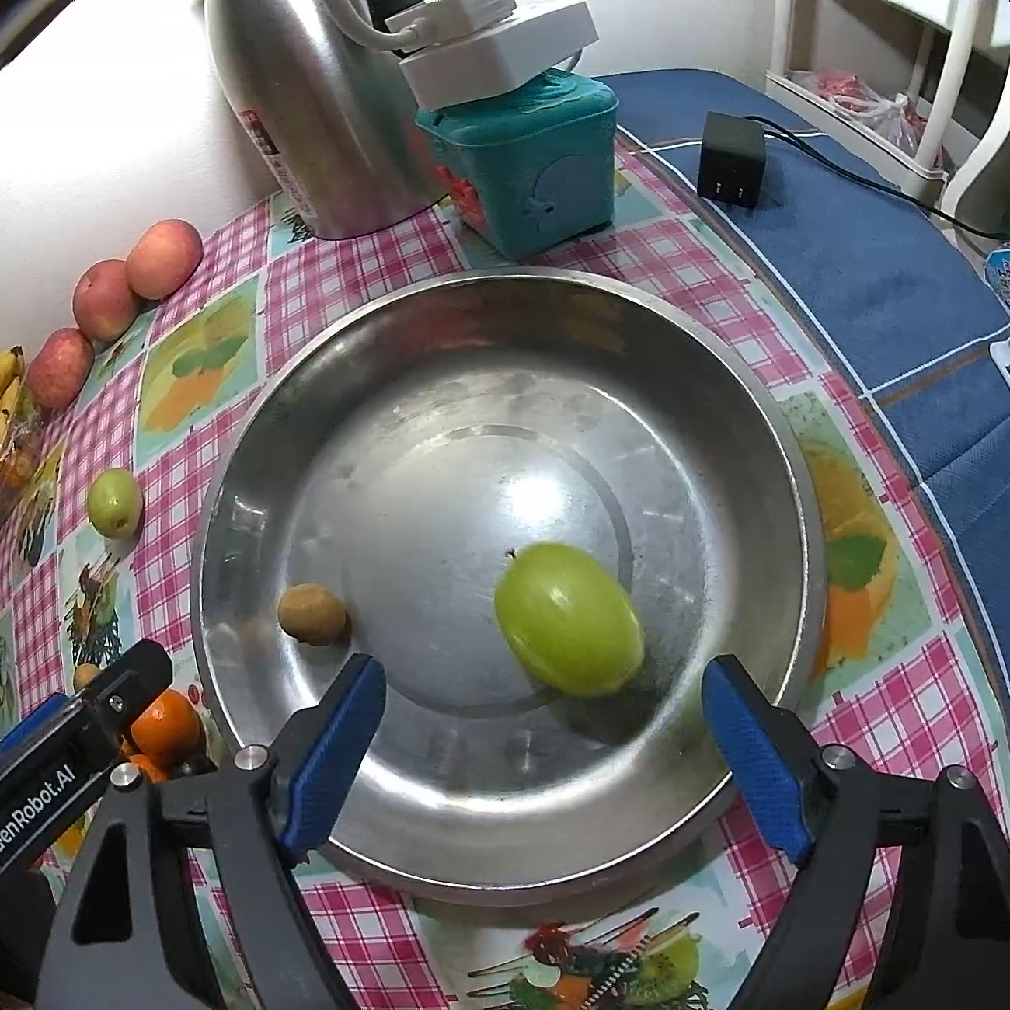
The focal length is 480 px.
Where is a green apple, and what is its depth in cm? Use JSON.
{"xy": [565, 618], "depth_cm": 12.8}
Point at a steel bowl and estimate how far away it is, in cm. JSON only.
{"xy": [466, 419], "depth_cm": 19.5}
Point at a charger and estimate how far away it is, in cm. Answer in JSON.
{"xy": [734, 145], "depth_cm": 18.3}
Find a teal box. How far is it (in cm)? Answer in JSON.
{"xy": [527, 159], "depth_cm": 15.8}
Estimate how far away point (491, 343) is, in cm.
19.2
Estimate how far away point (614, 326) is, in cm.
17.2
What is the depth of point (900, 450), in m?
0.165
